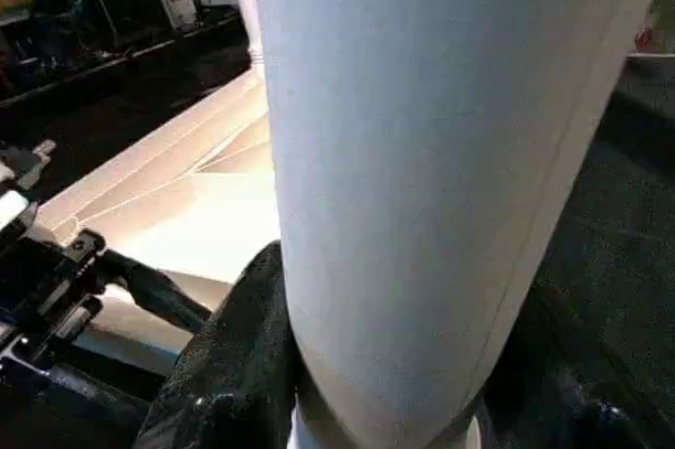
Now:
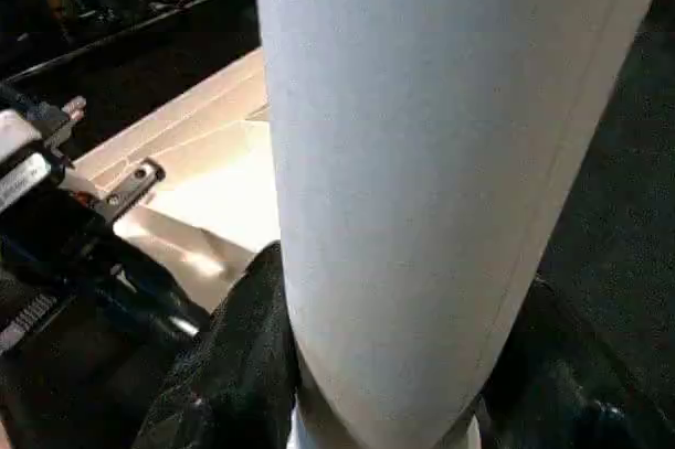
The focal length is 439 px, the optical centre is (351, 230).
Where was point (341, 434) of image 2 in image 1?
on the gripper
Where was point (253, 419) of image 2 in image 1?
on the gripper
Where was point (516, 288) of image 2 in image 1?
on the gripper
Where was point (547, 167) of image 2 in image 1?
on the gripper
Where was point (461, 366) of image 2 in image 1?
on the gripper
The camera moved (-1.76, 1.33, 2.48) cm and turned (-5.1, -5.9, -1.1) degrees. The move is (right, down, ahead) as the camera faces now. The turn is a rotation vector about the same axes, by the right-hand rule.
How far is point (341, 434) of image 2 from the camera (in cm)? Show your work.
In image 1: it moves with the camera, so can't triangulate
Depth by eye ≈ 7.7 cm
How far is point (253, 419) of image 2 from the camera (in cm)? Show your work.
In image 1: it moves with the camera, so can't triangulate
Depth by eye ≈ 6.0 cm
